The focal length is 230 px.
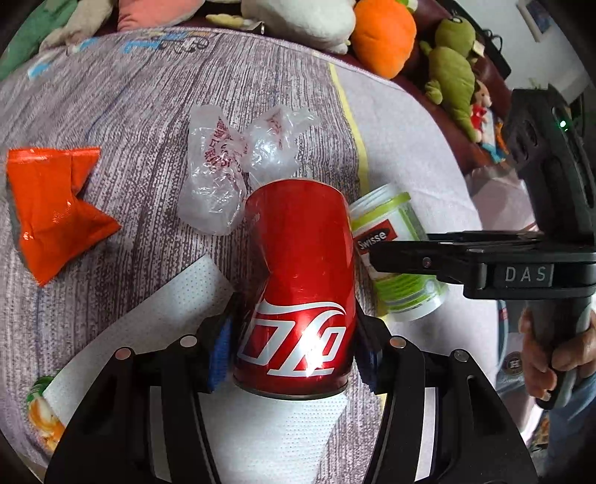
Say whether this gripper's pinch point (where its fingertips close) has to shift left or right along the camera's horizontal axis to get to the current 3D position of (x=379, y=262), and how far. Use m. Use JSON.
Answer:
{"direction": "right", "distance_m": 0.052}

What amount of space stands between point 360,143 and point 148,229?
20.4cm

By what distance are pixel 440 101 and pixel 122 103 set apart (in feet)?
2.92

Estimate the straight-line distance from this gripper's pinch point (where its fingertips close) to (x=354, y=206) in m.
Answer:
0.07

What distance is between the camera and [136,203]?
119mm

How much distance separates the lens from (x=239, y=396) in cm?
10.5

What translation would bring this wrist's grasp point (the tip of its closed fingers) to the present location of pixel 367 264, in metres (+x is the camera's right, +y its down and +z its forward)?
(0.048, -0.020, 0.010)

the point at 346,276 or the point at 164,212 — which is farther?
the point at 164,212

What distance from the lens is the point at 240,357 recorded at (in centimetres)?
8.2

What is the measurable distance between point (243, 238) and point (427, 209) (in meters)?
0.20

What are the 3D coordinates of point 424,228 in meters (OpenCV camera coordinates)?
(0.134, -0.014, 0.204)

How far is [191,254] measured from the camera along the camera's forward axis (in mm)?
123

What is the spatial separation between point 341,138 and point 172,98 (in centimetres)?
16.4

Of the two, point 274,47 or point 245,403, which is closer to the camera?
point 245,403

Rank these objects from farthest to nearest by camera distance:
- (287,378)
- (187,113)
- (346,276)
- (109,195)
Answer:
(187,113) → (109,195) → (346,276) → (287,378)

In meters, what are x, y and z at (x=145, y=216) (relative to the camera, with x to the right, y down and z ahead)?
(-0.089, -0.016, 0.119)

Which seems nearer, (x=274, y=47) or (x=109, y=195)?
(x=109, y=195)

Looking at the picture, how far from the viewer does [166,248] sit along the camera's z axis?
0.388 feet

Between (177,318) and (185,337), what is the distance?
0.04 m

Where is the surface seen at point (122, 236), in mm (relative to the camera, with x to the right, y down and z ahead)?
(-101, -3, 109)

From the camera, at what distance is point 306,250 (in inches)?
3.39

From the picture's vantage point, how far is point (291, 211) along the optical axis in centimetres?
9.2

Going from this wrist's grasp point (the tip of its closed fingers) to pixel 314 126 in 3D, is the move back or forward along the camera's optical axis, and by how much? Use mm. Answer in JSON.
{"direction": "forward", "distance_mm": 65}

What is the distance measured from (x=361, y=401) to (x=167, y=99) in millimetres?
289

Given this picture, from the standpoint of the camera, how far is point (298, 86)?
216mm

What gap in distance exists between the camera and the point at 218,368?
71 mm

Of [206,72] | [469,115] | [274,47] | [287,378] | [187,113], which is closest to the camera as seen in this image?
[287,378]
